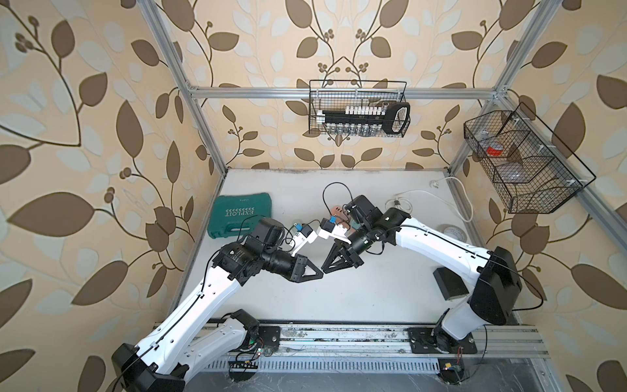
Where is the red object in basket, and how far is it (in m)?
(491, 151), 0.817 m
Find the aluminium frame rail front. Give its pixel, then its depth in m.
(295, 348), 0.737 m
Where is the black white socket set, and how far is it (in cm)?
(392, 117), 85.5 cm
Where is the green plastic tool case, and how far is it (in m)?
(228, 216), 0.995 m
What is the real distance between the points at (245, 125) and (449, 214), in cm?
98.3
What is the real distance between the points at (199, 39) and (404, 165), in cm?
101.7
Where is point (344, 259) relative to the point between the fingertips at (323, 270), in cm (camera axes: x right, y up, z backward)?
5.4, 3.3, 1.3
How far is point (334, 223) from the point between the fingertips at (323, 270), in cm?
13.6
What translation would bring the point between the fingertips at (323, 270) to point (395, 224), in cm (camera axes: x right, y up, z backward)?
16.9, 13.8, 9.4
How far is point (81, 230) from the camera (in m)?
0.55
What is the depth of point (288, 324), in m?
0.79
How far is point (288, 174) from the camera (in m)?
1.22
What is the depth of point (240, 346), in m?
0.64
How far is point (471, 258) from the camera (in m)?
0.46
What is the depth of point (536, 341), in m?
0.76
